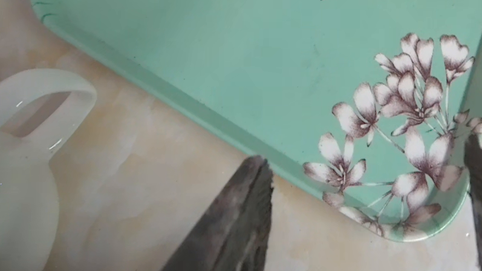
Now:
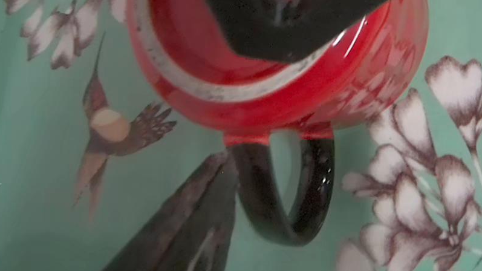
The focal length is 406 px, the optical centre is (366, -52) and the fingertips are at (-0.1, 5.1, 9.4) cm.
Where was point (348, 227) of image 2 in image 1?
[369, 77]
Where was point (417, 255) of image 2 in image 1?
[400, 111]
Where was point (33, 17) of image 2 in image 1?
out of view
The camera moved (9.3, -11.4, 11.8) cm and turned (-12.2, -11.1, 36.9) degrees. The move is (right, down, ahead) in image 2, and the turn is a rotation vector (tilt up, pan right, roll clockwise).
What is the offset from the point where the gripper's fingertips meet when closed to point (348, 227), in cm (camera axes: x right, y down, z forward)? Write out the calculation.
Match in image 1: (369, 77)
Lens distortion: small
Without the rotation = (369, 77) rotated by (12.2, 11.1, -36.9) degrees = (493, -57)
Parallax in y = -57 - 227 = -284 px
Pixels from centre = -57 - (-52) = -5 px
Depth = (focal length · move down - pixels from centre · move ahead) / parallax = (406 · (-11.4) - (-5) · 11.8) / (-284) = (-4628.4 - (-59)) / (-284) = -4569.4 / (-284) = 16.1 cm
Right of the camera ≈ -0.7 cm
Down from the camera ≈ 10.4 cm
Offset = (right, down, depth) - fingertips = (-0.7, 10.4, 16.1) - (-0.1, 5.1, 9.4) = (-0.6, 5.3, 6.7) cm
Between the fingers? no
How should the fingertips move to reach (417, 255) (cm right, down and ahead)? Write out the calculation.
Match in image 1: (400, 111)
Lens distortion: small
Without the rotation = (400, 111) rotated by (12.2, 11.1, -36.9) degrees = (539, -48)
Parallax in y = -48 - 255 = -303 px
Pixels from centre = -48 - (-52) = 4 px
Depth = (focal length · move down - pixels from centre · move ahead) / parallax = (406 · (-11.4) - 4 · 11.8) / (-303) = (-4628.4 - 47.2) / (-303) = -4675.6 / (-303) = 15.4 cm
Right of the camera ≈ 1.9 cm
Down from the camera ≈ 10.9 cm
Offset = (right, down, depth) - fingertips = (1.9, 10.9, 15.4) - (-0.1, 5.1, 9.4) = (2.0, 5.8, 6.0) cm
Between the fingers? no
